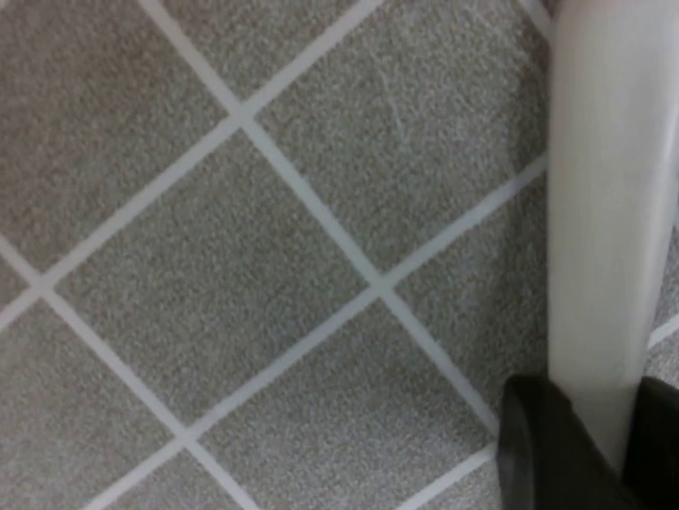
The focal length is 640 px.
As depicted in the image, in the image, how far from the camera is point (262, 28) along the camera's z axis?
0.382 feet

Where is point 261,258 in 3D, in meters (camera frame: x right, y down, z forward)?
(-0.015, -0.001, 0.125)

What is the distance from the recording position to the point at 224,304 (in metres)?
0.128

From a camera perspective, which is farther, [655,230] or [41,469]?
[41,469]

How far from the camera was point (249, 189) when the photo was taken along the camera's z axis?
0.123m

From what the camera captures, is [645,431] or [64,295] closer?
[645,431]

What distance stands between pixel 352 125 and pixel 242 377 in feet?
0.181

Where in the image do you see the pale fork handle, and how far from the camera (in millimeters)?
(605, 203), 104 millimeters

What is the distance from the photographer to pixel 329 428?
13.3 centimetres

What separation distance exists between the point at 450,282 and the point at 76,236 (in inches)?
2.89

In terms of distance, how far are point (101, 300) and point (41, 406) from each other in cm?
2.7

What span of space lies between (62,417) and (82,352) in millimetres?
15

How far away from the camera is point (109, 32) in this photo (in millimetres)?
117

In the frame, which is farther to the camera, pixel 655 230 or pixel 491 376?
pixel 491 376

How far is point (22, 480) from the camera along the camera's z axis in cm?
13.9

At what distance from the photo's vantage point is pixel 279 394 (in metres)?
0.132

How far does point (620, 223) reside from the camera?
0.104 m

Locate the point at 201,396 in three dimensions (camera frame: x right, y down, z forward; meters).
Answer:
(-0.028, 0.027, 0.132)
